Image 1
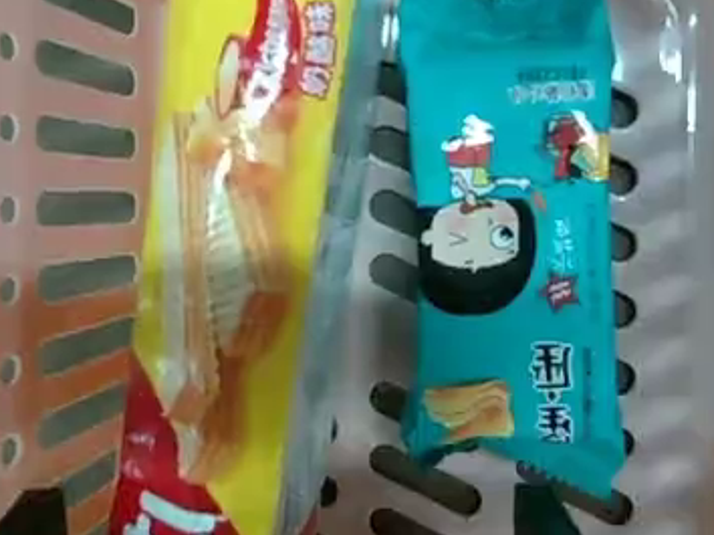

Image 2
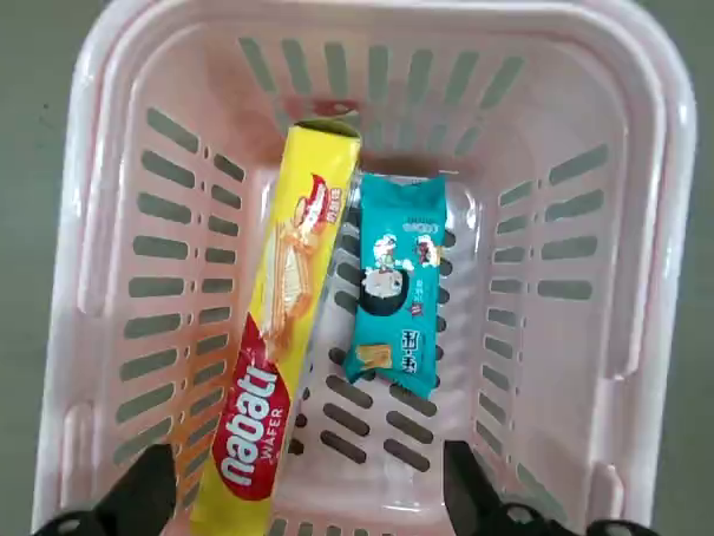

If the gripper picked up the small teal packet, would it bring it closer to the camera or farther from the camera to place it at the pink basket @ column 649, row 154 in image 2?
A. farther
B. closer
B. closer
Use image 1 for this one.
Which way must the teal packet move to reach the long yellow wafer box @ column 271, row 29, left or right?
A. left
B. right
A. left
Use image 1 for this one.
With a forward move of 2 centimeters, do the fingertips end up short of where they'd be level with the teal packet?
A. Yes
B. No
A. Yes
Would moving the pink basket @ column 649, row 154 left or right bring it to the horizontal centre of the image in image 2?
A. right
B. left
B. left
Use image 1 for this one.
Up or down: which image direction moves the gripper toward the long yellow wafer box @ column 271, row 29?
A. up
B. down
A. up
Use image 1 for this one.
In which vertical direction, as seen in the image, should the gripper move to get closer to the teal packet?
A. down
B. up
B. up
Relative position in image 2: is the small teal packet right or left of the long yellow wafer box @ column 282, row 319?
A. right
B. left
A. right
